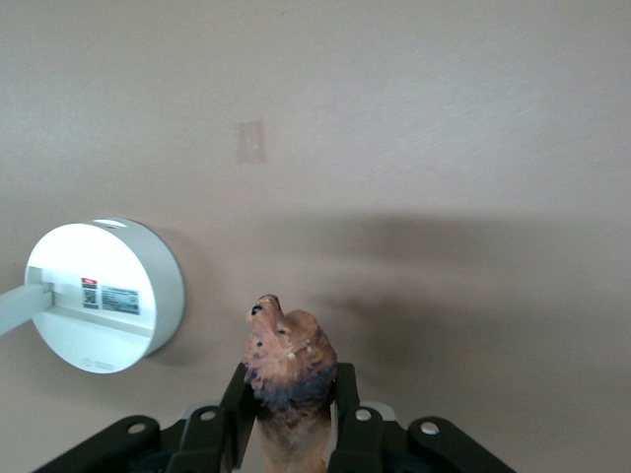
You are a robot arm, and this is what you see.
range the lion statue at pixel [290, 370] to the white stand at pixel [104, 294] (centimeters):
22.4
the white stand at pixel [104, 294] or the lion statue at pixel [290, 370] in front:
lion statue
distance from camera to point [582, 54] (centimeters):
21.4
